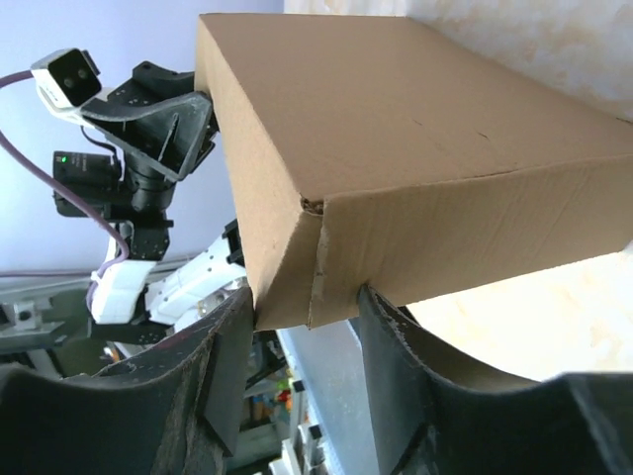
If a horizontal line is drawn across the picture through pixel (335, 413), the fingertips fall above it.
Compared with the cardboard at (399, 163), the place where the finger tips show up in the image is lower.
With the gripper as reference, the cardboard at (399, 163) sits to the right.
